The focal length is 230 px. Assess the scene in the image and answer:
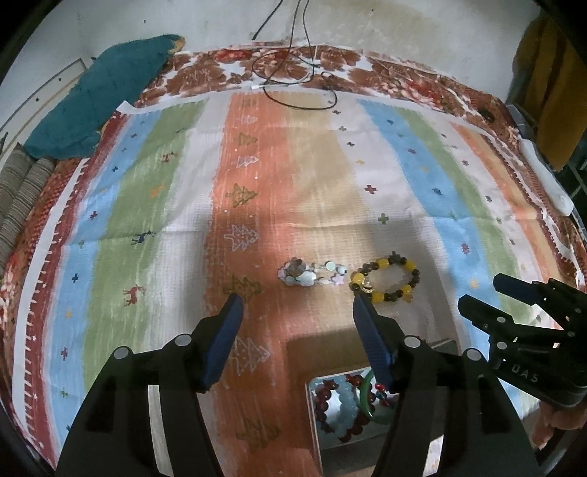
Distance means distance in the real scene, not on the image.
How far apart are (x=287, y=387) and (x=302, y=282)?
0.374ft

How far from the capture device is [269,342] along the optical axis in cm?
20.4

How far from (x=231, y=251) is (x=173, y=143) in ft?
0.885

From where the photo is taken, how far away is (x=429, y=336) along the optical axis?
0.220 m

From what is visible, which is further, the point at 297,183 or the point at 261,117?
the point at 261,117

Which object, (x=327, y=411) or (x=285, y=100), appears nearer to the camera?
(x=327, y=411)

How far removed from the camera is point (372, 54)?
2.028 ft

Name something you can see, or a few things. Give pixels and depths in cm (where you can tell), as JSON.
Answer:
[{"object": "pale pastel bead bracelet", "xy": [312, 275]}, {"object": "teal towel", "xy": [95, 95]}, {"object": "striped cloth", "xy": [147, 184], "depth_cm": 29.8}, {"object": "open metal box", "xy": [356, 433]}]

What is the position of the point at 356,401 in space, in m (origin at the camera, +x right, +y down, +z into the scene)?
(0.058, 0.157, 0.177)

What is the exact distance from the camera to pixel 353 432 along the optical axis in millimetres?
160

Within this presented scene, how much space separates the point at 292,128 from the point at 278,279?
0.961 feet

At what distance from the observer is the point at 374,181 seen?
337mm

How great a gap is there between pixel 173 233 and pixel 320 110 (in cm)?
39.3

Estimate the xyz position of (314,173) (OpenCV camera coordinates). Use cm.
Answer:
(2.6, -10.6, 33.4)

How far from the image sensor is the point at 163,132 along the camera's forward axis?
14.59 inches

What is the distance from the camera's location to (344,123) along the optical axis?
1.374 feet

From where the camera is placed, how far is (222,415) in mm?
156

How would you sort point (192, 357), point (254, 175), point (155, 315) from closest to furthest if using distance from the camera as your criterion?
point (192, 357) < point (155, 315) < point (254, 175)
